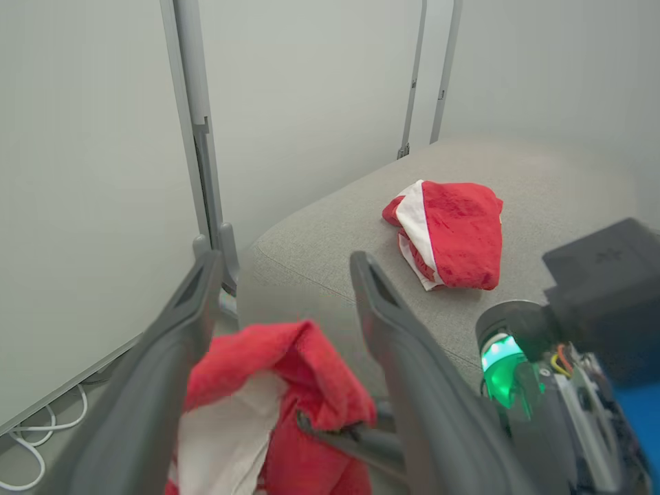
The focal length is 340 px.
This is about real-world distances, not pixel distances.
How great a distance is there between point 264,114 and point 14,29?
1.645 feet

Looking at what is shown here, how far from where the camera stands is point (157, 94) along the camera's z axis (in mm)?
578

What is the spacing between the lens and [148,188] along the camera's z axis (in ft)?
2.04

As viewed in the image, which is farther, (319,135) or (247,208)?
(319,135)

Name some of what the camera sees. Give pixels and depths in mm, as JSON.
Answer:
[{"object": "seat", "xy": [557, 185], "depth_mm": 733}]

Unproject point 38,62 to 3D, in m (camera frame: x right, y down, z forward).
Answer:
(-0.411, -0.263, 0.416)

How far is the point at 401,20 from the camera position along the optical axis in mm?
1191

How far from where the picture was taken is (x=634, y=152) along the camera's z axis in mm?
1177

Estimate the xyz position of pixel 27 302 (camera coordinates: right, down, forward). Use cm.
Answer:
(-50.0, 9.2, 50.2)

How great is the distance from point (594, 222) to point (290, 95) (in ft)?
2.32

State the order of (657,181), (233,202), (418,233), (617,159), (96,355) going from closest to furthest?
1. (418,233)
2. (96,355)
3. (233,202)
4. (617,159)
5. (657,181)

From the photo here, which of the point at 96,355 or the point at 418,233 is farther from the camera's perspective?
the point at 96,355

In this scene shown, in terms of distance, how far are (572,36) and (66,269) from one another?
1.57 meters

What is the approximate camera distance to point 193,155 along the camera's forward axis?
2.256 feet

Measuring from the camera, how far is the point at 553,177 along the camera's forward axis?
78.3cm

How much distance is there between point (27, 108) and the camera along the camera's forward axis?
0.42 metres

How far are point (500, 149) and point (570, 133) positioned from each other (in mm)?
517

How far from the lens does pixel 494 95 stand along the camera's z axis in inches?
53.02
